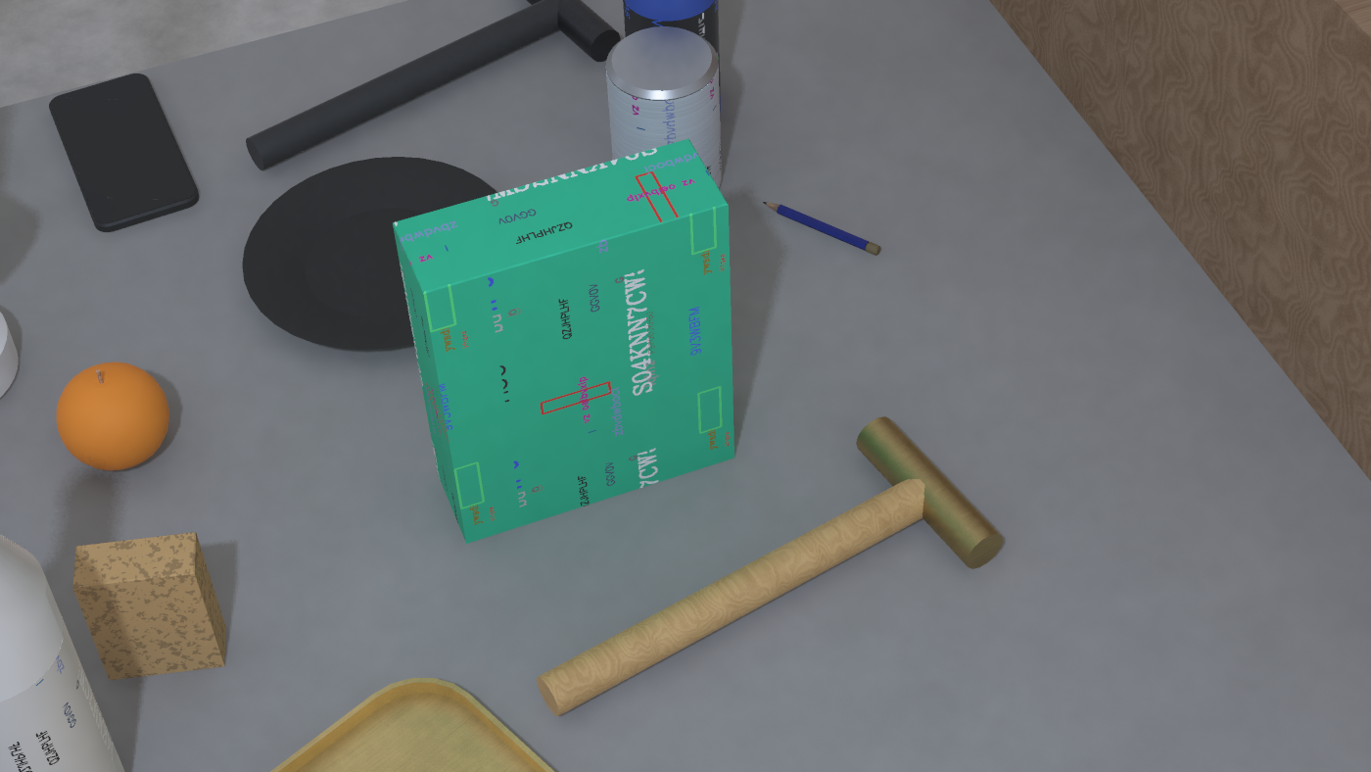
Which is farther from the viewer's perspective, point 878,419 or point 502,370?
point 878,419

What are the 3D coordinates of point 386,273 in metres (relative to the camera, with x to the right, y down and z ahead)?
(-0.200, -0.075, 1.469)

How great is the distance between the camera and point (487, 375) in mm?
1221

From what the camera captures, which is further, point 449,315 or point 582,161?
point 582,161

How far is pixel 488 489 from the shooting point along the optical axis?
1.289 meters

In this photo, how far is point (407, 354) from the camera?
1424 millimetres

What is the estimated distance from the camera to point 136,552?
1.208 m

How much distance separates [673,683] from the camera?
49.04 inches

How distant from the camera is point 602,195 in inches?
47.43

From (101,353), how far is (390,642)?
0.315m

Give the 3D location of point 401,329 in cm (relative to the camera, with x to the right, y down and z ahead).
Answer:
(-18.4, -3.6, 142.3)

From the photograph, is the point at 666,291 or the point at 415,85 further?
the point at 415,85

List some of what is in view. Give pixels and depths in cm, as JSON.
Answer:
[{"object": "pencil", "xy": [826, 228], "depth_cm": 148.2}, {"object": "hammer", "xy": [787, 567], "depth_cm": 126.9}]

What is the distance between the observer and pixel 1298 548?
1.296 meters

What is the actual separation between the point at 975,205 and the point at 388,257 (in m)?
0.400

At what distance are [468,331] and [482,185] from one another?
0.335m

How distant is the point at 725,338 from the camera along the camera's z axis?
4.179 feet

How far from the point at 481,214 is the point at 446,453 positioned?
0.157 meters
